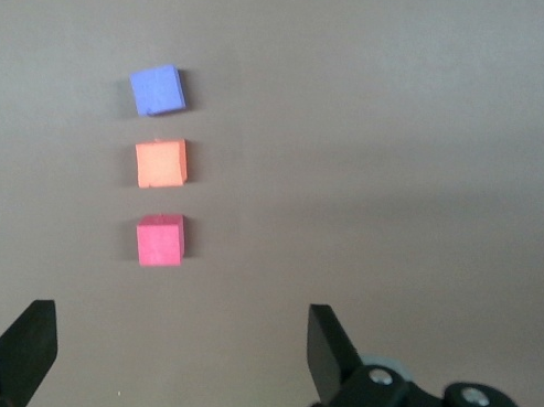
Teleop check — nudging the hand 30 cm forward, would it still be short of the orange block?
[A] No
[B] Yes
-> [B]
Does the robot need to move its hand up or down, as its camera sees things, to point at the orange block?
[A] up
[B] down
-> [A]
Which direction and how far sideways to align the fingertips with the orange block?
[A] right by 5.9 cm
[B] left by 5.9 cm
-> [B]
